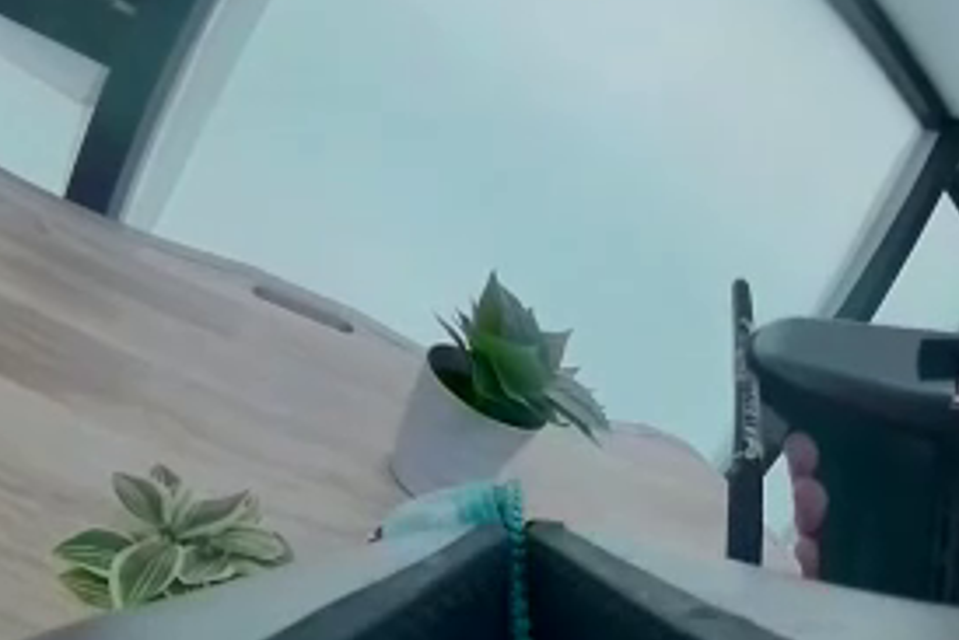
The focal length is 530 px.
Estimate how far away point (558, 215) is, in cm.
103.2
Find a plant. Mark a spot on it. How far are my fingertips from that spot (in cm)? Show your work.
Where the fingertips would meet: at (540, 516), depth: about 11.0 cm
Plant: at (505, 368), depth: about 38.1 cm
Forward = object depth - fingertip depth = 38.1 - 11.0 = 27.1 cm
Right of the fingertips: about -0.7 cm
Down from the fingertips: about 1.6 cm
Distance = sqrt(forward^2 + right^2 + down^2) = sqrt(27.1^2 + (-0.7)^2 + 1.6^2) = 27.2 cm
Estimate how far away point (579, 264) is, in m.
1.083
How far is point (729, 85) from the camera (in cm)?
104.0
